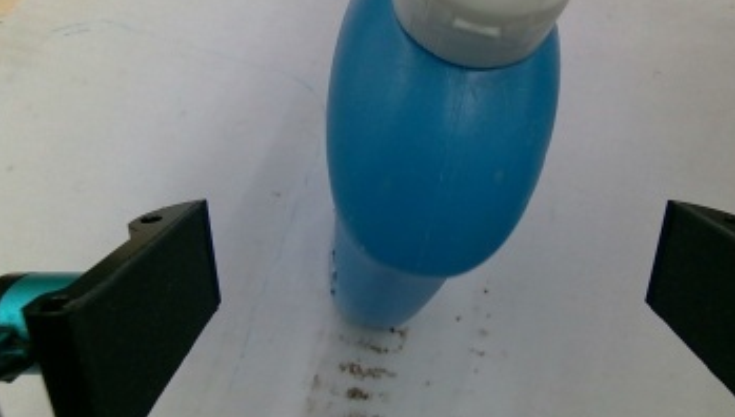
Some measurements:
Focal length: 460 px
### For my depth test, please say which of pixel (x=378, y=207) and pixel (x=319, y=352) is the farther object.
Pixel (x=319, y=352)

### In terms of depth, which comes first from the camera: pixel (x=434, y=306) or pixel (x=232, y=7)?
Pixel (x=434, y=306)

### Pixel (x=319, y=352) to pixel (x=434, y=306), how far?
~6.5 cm

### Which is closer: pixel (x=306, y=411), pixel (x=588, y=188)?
Pixel (x=306, y=411)

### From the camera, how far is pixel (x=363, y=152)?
~9.7 cm

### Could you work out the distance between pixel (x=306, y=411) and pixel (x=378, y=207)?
~16.1 cm

